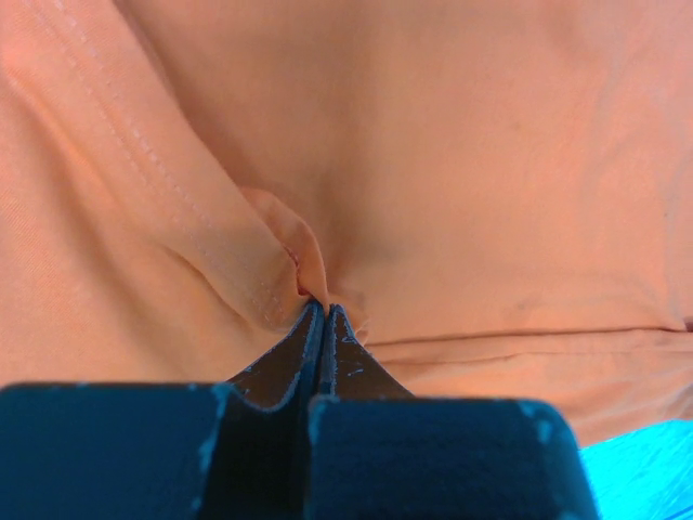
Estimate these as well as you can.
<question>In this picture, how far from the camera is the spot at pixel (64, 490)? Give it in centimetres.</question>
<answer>2.9</answer>
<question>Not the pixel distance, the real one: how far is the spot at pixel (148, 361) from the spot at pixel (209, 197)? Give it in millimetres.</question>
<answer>66</answer>
